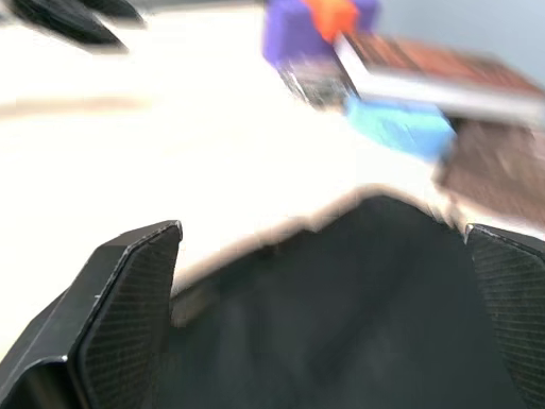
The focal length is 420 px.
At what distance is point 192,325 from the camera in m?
0.26

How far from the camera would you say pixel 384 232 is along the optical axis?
0.34m

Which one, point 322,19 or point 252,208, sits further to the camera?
point 322,19

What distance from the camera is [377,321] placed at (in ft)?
0.89

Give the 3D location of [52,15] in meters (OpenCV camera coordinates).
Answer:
(-0.191, -0.165, 0.365)

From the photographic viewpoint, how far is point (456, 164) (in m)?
0.44

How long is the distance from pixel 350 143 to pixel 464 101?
0.15 m

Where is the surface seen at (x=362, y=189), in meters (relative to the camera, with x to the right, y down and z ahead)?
(0.095, -0.015, 0.434)

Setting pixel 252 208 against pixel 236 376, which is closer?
pixel 236 376

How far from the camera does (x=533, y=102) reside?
1.681ft

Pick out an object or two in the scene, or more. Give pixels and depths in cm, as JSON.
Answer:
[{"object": "laptop bag", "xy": [373, 348], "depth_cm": 25.5}]

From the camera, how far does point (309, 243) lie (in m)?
0.32

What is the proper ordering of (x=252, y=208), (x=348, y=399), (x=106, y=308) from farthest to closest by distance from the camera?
(x=252, y=208)
(x=348, y=399)
(x=106, y=308)

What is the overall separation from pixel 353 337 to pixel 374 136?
307 mm

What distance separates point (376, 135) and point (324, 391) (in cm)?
34.6

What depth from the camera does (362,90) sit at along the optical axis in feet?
1.61

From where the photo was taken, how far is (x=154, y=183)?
39.5cm

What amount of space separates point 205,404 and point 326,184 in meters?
0.26
